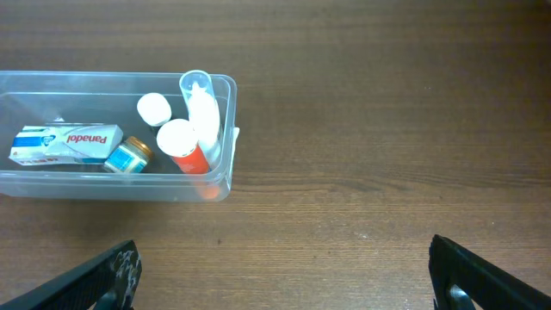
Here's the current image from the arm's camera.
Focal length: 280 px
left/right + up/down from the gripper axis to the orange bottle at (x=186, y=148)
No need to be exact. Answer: left: 3 inches, down: 1 inch
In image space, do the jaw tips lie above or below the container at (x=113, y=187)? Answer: below
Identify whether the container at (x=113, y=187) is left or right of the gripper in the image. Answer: left
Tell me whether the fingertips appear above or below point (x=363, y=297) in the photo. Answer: above
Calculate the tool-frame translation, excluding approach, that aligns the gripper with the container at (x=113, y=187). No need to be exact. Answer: left: 7 inches, down: 4 inches
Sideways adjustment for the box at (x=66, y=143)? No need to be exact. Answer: left: 11 inches
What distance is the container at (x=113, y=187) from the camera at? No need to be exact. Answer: 12 inches
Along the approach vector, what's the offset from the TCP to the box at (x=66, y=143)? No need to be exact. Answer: 10 inches
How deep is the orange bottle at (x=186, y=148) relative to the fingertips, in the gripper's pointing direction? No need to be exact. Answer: 6 inches
